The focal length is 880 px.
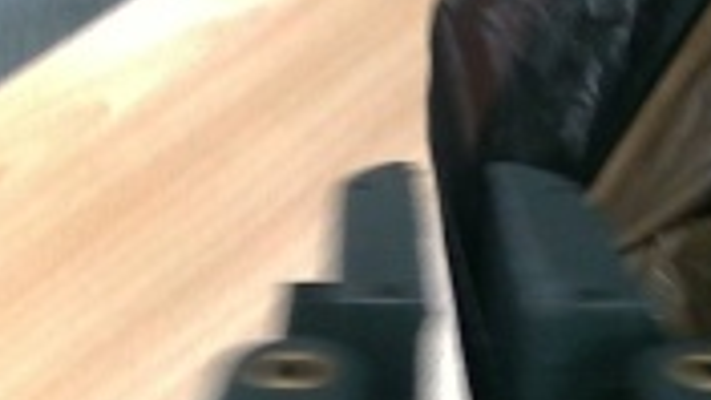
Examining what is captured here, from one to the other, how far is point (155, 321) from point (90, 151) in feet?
0.280

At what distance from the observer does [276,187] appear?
14.73 inches

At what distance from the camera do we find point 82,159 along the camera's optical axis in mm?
385

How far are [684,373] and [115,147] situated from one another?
0.342m

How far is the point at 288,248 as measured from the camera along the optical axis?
1.183 feet

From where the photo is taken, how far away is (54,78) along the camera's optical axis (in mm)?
405

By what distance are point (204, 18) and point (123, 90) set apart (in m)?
0.051

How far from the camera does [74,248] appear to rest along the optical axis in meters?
0.366

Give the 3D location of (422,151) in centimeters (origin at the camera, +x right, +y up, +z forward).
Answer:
(2.9, 2.0, 37.9)

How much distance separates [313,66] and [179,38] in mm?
64

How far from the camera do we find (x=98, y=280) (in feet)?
1.177

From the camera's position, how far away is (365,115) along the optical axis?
38.9cm

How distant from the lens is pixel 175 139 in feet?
1.271

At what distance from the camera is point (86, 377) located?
0.340 m

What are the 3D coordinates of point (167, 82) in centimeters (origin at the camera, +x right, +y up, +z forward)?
(-8.3, 5.1, 40.1)

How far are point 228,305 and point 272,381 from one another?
0.280 meters

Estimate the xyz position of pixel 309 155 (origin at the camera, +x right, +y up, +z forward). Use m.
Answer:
(-0.019, 0.018, 0.381)
